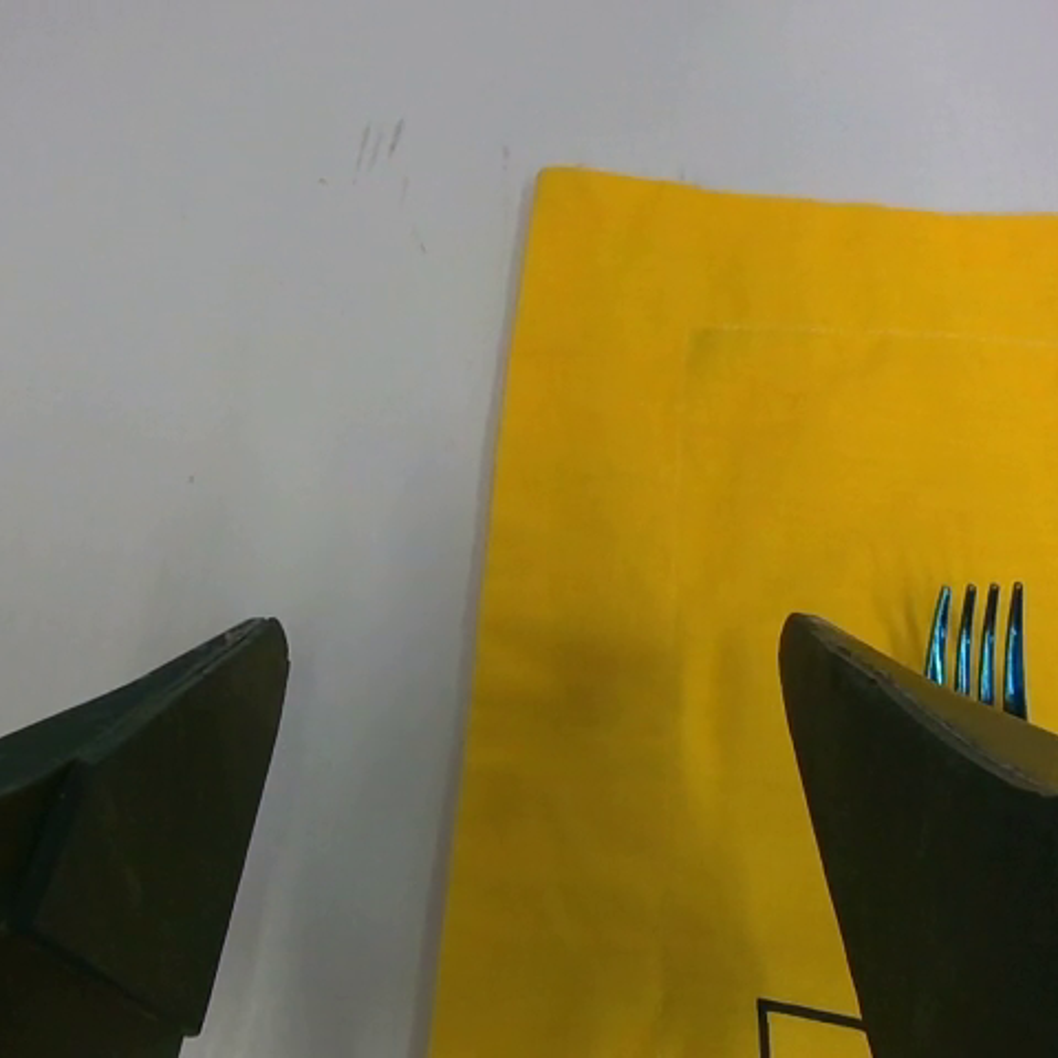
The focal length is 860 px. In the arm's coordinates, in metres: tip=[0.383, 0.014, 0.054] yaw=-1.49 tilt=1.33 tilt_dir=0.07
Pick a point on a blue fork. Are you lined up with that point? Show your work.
Blue fork: pixel (1012, 682)
Going straight down, the gripper lands at: (523, 696)
Error right in the picture ≈ 0.102 m
Error up in the picture ≈ 0.002 m
Picture right, in the arm's axes = (cos(yaw), sin(yaw)) = (cos(-1.49), sin(-1.49)) = (0.081, -0.997)
Picture up, in the arm's axes = (-sin(yaw), cos(yaw)) = (0.997, 0.081)
Move = error right × picture right + error up × picture up = 0.102 × (0.081, -0.997) + 0.002 × (0.997, 0.081) = (0.010, -0.102) m
Goal = tip + move = (0.383, 0.014) + (0.010, -0.102) = (0.393, -0.088) m
Distance to move = √(0.010² + (-0.102)²) = 0.102 m
Lined up (within 0.02 m)? 0.102 ≥ 0.02, so no
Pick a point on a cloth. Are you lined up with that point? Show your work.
Cloth: pixel (783, 406)
Going straight down, the gripper lands at: (523, 696)
Error right in the picture ≈ 0.063 m
Error up in the picture ≈ 0.072 m
Picture right, in the arm's axes = (cos(yaw), sin(yaw)) = (cos(-1.49), sin(-1.49)) = (0.081, -0.997)
Picture up, in the arm's axes = (-sin(yaw), cos(yaw)) = (0.997, 0.081)
Move = error right × picture right + error up × picture up = 0.063 × (0.081, -0.997) + 0.072 × (0.997, 0.081) = (0.077, -0.057) m
Goal = tip + move = (0.383, 0.014) + (0.077, -0.057) = (0.460, -0.043) m
Distance to move = √(0.077² + (-0.057)²) = 0.096 m
Lined up (within 0.02 m)? 0.096 ≥ 0.02, so no
